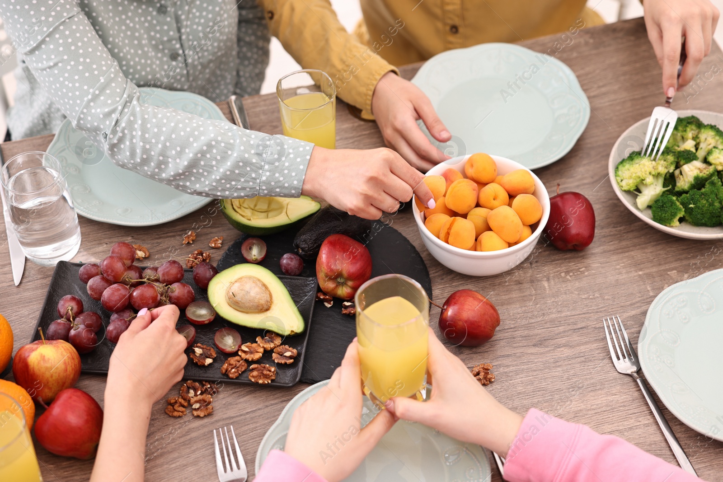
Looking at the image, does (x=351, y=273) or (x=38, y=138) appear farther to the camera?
(x=38, y=138)

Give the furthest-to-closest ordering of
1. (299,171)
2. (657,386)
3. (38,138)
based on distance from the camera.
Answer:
(38,138) → (299,171) → (657,386)

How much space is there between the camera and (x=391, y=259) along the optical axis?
1.10 m

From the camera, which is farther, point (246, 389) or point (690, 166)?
point (690, 166)

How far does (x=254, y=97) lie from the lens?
4.66 feet

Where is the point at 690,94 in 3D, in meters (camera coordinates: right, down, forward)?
(0.81, -0.36, 1.37)

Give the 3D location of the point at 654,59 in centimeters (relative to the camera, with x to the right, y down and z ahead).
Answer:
(78, -48, 146)

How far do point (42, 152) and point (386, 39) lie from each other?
116 cm

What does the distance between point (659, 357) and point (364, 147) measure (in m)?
0.76

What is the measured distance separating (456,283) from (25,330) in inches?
31.4

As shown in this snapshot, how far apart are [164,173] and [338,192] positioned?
0.36 m

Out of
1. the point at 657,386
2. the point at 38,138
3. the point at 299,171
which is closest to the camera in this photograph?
the point at 657,386

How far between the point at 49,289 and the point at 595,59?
1.41 m

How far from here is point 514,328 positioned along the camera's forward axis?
0.99 meters

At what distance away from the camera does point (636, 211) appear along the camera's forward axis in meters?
1.09

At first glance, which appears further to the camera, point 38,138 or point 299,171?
point 38,138

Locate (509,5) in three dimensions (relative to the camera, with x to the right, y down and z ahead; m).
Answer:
(0.45, -0.71, 1.66)

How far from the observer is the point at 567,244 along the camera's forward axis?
1072 mm

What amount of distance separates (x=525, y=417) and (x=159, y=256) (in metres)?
0.76

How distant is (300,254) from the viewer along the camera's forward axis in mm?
1084

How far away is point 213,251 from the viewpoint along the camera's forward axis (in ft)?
3.71

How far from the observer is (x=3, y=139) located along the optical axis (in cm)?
200

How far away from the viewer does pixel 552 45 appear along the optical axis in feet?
4.93
